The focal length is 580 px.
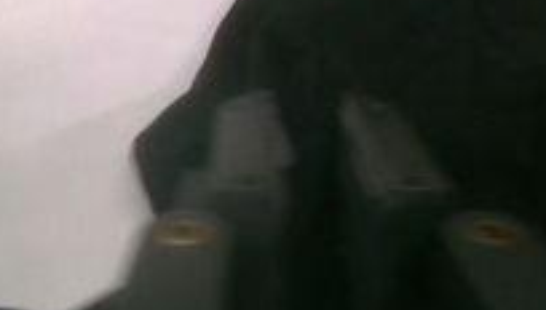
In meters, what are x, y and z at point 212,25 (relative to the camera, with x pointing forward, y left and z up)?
(0.112, 0.012, 0.025)

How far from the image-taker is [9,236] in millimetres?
104

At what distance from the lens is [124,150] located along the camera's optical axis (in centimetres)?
11.0

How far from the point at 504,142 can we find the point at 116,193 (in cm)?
7.2

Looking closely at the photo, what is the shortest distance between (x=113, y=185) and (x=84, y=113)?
0.016m

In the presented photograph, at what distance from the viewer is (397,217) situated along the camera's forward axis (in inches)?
2.94

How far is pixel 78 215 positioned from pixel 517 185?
79mm

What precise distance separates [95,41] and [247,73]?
0.116ft

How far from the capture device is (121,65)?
11.5cm

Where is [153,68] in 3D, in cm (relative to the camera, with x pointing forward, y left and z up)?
(11.6, 2.4, 1.8)

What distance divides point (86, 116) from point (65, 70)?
1.1cm

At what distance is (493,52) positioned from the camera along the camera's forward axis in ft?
0.367

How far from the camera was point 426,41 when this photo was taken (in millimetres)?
112

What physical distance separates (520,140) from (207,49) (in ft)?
0.196

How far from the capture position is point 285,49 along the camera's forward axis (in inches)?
4.15

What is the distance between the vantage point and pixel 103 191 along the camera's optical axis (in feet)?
0.356

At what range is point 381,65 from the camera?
0.110 metres

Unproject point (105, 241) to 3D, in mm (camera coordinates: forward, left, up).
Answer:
(106, 31, -16)
